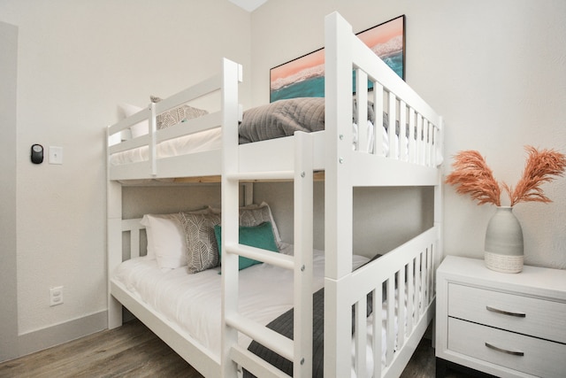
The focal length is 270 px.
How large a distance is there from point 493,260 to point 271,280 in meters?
1.11

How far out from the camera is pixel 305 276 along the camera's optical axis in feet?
2.47

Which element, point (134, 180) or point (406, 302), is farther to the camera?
point (134, 180)

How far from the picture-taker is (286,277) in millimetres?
1561

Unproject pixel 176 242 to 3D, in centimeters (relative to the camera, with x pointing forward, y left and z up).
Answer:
(174, 68, -34)

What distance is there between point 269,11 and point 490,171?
2385mm

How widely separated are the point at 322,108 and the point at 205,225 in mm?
1276

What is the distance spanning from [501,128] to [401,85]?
0.87m

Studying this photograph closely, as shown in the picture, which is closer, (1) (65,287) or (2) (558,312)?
(2) (558,312)

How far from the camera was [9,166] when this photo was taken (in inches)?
59.2

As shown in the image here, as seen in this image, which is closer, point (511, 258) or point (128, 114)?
point (511, 258)

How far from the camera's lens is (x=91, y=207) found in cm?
183

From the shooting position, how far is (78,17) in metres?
1.73

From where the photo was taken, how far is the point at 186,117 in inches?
76.4

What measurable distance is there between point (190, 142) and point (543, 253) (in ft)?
6.10

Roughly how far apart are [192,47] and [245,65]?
2.05ft

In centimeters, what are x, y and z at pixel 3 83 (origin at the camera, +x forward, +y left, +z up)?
(147, 152, 57)

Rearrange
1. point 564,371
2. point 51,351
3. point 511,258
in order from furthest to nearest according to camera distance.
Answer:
point 51,351
point 511,258
point 564,371

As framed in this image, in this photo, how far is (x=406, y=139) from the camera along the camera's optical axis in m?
1.20

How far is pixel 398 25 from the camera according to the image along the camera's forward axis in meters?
1.81

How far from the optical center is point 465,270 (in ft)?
4.41

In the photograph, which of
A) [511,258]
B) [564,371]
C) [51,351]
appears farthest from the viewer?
[51,351]

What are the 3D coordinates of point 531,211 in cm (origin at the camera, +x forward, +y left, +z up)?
(144, -131, -12)
